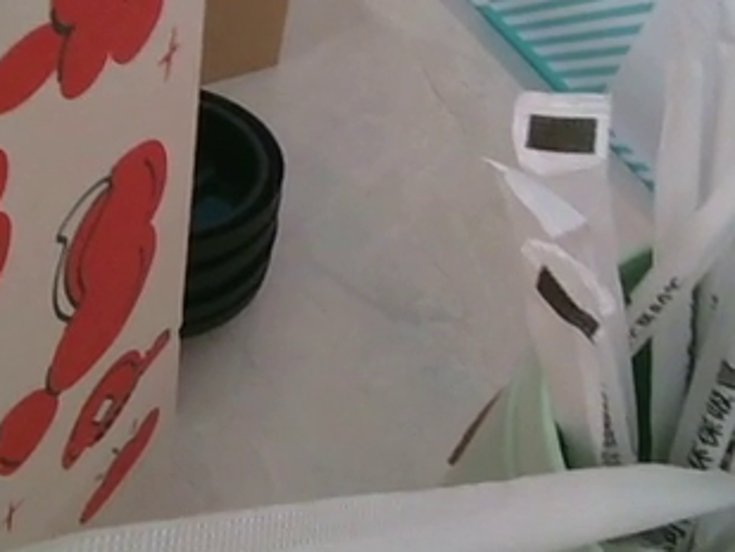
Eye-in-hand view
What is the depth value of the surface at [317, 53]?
44.5 cm.

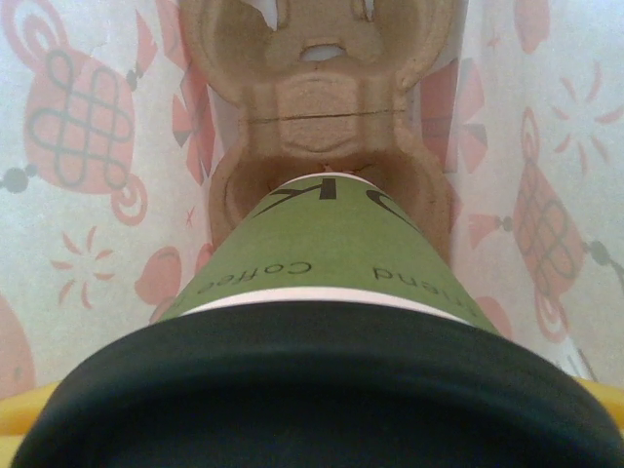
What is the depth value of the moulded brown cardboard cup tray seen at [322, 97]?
14.3 cm.

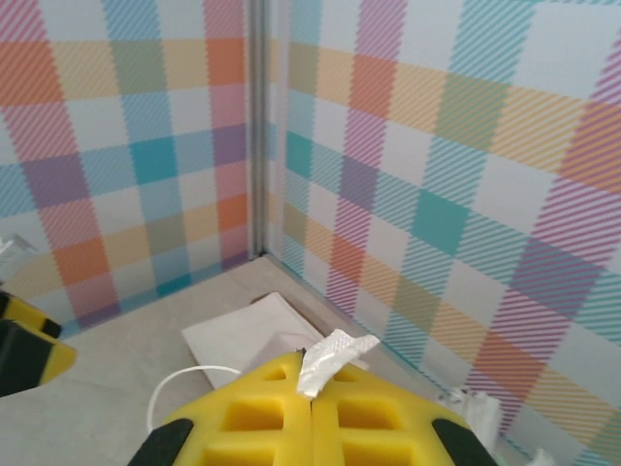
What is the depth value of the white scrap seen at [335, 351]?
7.6 cm.

